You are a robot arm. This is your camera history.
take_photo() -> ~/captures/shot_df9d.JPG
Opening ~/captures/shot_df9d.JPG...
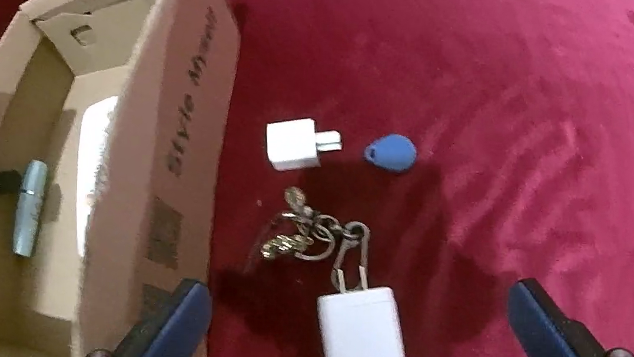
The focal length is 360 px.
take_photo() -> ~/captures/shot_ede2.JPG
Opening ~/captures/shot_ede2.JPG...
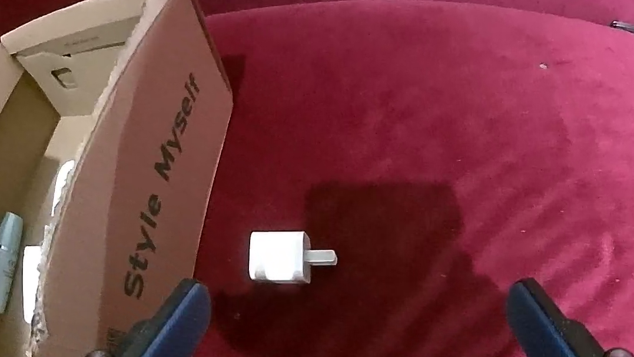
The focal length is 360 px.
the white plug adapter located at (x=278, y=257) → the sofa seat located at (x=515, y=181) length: 15 centimetres
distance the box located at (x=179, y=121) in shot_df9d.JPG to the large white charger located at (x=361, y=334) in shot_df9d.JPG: 16 centimetres
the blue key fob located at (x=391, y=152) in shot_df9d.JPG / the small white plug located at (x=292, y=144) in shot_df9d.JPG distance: 7 centimetres
